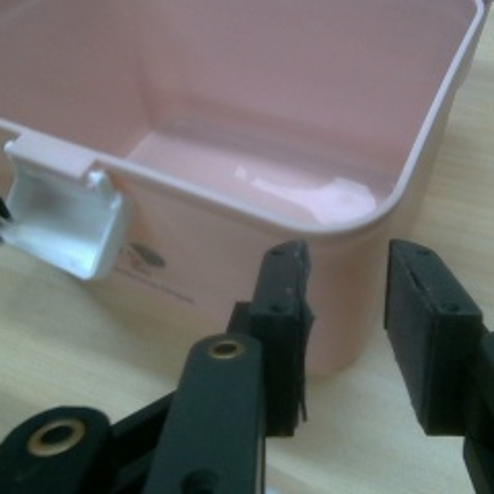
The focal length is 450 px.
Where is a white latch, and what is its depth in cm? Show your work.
Position in the image: (64, 221)
Opposite edges: (13, 180), (124, 235)
Span in pixels = √((124 - 13)² + (235 - 180)²) = 124 px
Physical span ≈ 4.6 cm
Distance = focal length · physical span / span in pixels = 450 · 4.6 / 124 = 16.7 cm
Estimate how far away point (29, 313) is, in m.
0.259
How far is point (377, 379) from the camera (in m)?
0.230
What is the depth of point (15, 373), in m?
0.239
